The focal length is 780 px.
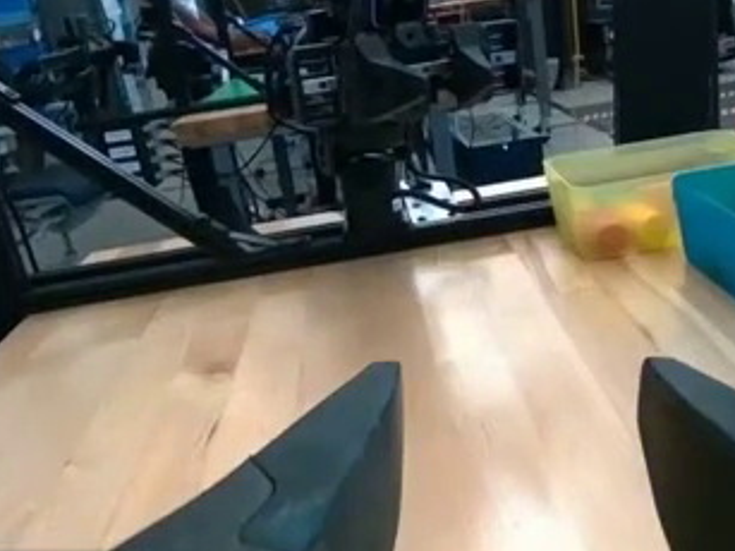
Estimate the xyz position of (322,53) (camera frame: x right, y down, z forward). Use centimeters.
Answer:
(-3.1, -15.8, 56.0)

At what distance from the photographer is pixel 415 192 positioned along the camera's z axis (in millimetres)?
799

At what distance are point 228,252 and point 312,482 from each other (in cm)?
73.9

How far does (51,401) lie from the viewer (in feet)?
1.928

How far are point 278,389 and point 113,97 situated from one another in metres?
2.613

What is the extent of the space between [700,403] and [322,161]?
0.673 m

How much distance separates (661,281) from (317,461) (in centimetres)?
56.4

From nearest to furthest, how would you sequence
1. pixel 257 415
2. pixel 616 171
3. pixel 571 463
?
1. pixel 571 463
2. pixel 257 415
3. pixel 616 171

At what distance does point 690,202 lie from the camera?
0.570 meters

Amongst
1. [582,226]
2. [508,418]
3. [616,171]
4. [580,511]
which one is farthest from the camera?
[616,171]

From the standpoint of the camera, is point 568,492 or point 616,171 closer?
point 568,492

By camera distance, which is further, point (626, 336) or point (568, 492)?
point (626, 336)

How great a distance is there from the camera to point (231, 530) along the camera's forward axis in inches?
2.46

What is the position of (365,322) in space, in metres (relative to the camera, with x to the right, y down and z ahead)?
(0.000, 0.037, 0.622)

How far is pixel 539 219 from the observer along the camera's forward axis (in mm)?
772

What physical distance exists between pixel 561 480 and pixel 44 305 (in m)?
0.587

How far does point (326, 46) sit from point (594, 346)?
0.283 m

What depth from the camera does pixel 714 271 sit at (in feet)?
1.830

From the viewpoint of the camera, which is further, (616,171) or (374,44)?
(616,171)

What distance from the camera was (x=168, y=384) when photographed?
577mm

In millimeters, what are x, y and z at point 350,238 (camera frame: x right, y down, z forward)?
(-14, -36, 772)

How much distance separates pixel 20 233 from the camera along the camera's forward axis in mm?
834

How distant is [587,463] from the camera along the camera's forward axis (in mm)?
392
